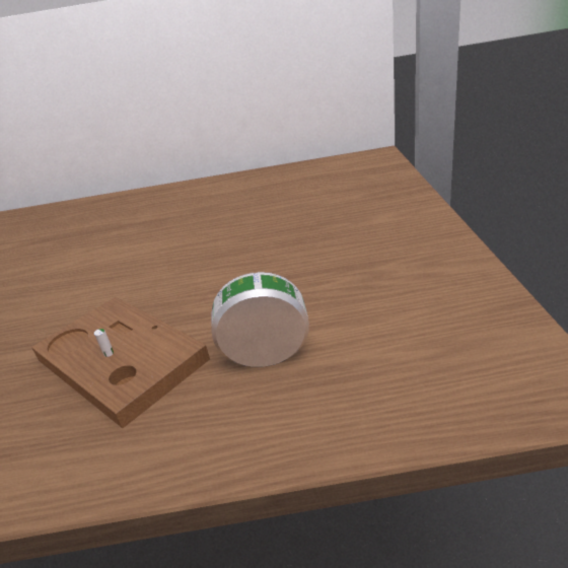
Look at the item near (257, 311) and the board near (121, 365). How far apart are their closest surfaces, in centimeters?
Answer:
1.7
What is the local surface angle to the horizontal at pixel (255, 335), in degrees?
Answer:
90
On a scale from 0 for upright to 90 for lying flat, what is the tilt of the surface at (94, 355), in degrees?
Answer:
90
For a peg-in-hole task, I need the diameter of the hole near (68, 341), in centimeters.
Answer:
4.0
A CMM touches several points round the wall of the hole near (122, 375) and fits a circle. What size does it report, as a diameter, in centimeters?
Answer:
2.5
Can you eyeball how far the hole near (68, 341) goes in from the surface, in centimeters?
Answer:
0.4
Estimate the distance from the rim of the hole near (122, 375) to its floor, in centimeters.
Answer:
1.4
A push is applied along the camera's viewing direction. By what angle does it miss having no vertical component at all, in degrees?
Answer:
33
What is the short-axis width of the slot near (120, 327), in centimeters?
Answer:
1.2
